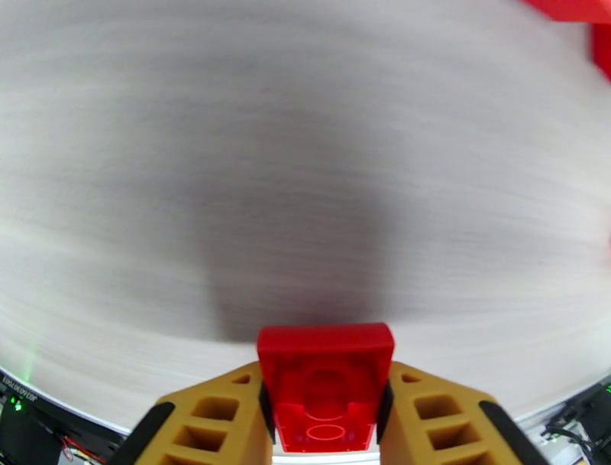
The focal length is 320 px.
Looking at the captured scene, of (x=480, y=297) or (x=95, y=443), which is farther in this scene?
(x=95, y=443)

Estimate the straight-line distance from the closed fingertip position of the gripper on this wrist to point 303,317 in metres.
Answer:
0.023

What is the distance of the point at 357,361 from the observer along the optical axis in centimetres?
7.2

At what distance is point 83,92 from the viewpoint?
62mm

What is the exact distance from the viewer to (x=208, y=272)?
0.090 meters

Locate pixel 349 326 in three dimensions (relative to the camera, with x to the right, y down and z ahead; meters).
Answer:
(0.009, 0.026, 0.079)

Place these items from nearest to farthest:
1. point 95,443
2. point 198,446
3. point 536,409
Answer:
point 198,446, point 95,443, point 536,409

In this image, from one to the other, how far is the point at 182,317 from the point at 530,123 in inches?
5.08

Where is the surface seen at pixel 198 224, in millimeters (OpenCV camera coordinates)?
(-31, -1, 83)

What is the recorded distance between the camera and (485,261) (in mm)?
100

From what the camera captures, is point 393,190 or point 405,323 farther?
point 405,323

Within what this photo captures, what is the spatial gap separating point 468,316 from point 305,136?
91mm

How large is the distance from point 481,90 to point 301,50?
0.165ft

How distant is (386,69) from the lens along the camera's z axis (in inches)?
2.78

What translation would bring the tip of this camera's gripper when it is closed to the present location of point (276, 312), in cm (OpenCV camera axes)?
(-1.5, -2.1, 0.8)

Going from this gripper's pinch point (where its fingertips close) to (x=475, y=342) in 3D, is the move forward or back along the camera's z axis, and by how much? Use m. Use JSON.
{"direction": "forward", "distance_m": 0.029}

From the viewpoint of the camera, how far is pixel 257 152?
3.01 inches

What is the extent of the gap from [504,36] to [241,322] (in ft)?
0.397

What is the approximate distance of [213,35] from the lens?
0.205ft

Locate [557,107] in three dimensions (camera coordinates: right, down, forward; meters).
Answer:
(0.082, -0.040, 0.077)

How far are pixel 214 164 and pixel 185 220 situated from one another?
18mm

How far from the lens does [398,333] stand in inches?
4.30

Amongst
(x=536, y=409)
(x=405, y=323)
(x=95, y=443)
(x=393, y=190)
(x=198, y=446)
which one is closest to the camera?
(x=198, y=446)

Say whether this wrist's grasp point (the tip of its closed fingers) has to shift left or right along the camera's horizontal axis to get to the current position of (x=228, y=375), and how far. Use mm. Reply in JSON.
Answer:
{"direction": "left", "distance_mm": 26}

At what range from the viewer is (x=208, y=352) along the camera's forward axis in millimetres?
104

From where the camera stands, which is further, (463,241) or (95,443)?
(95,443)

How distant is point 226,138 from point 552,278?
0.460 feet
